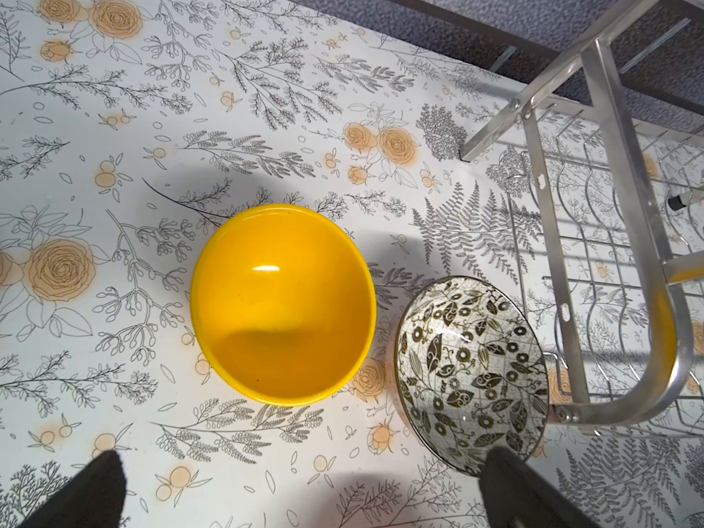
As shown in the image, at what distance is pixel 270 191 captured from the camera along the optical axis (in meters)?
0.29

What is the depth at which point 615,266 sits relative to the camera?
0.44 meters

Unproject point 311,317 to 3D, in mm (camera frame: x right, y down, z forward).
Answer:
(-30, 35, 258)

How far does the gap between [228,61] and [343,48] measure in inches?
4.81

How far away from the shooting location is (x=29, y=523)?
0.209 ft

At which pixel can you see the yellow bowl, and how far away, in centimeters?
(283, 306), 25.4 centimeters

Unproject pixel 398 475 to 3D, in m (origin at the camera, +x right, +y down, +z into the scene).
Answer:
(0.030, 0.141, 0.272)

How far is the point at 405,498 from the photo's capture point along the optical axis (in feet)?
0.88

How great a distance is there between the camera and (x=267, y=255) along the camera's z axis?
244 mm

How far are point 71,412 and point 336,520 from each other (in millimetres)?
178

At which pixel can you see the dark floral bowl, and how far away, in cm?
(473, 374), 30.3 cm

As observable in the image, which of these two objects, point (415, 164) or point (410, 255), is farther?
point (415, 164)

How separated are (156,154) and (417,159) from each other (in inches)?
9.32

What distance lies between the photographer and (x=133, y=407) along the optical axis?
210 mm

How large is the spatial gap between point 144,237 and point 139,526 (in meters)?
0.17

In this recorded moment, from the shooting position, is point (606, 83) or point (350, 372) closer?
point (350, 372)

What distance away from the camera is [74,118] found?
24.0 centimetres

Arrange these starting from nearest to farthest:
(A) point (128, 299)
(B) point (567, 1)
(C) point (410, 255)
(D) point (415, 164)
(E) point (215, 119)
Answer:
(A) point (128, 299)
(E) point (215, 119)
(C) point (410, 255)
(D) point (415, 164)
(B) point (567, 1)

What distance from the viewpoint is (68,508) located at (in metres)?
0.07
